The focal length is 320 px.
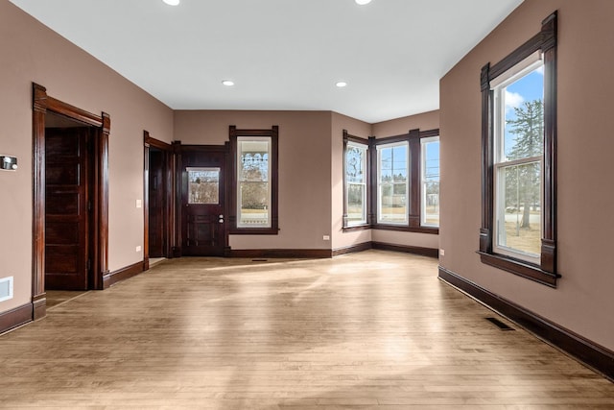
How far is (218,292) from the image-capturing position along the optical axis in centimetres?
410

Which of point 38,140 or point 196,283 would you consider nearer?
point 38,140

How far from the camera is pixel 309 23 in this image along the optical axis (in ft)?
11.1

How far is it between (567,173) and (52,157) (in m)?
5.76

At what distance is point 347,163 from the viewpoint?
7.18 meters

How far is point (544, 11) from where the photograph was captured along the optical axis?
2758mm

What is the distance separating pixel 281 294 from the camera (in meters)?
4.00

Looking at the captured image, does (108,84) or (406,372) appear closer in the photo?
(406,372)

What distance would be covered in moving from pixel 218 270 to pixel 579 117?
197 inches

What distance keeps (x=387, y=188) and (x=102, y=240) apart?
5759 millimetres

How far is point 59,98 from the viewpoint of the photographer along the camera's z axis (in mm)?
3572

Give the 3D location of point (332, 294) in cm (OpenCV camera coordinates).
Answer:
(32, 114, 403)

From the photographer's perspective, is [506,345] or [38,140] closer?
[506,345]

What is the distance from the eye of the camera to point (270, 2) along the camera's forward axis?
3.03 metres

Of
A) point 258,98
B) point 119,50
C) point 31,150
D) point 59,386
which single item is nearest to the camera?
point 59,386

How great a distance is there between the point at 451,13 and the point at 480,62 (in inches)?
34.3

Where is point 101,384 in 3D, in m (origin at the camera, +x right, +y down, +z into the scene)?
(-1.33, 1.16, 2.05)

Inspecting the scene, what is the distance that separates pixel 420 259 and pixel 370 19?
4590 mm

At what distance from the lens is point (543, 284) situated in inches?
108

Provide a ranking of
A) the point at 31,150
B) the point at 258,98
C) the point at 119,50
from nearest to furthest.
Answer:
1. the point at 31,150
2. the point at 119,50
3. the point at 258,98

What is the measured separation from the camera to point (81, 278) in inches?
167

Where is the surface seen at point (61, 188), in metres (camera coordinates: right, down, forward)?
(-3.28, -0.22, 4.23)

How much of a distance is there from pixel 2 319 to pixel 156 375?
1863mm
